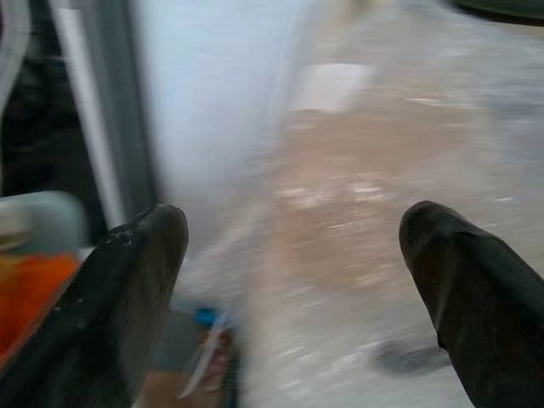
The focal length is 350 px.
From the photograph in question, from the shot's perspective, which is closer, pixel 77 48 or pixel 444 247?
pixel 444 247

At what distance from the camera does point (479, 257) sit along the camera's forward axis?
0.07 metres

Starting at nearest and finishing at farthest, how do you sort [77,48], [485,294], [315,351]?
[485,294] < [315,351] < [77,48]

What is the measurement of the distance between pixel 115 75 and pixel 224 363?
0.71 meters

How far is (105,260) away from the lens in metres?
0.07

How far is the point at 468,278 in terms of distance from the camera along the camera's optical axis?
70mm

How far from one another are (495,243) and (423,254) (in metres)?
0.02

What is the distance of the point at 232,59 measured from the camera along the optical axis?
61.8 centimetres

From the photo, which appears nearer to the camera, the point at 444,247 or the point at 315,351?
the point at 444,247

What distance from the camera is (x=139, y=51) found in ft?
2.08

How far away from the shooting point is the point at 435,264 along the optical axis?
83 millimetres

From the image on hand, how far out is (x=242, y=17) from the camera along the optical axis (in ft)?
1.89

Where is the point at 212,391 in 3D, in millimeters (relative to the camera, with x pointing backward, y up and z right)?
(-856, -471, -156)

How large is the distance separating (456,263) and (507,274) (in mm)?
11

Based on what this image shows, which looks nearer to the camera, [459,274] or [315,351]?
[459,274]

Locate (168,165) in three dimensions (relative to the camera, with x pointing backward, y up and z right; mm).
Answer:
(-783, 84, -242)

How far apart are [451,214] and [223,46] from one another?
23.82 inches

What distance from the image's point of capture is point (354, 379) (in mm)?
175

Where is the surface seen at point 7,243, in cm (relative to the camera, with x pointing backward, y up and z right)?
(-34.8, -4.2, -27.3)

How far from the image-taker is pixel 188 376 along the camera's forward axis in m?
0.87

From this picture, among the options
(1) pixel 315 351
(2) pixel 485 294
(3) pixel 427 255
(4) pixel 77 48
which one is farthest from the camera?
(4) pixel 77 48

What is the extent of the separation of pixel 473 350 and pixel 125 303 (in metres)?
0.07

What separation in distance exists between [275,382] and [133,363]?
0.16 meters
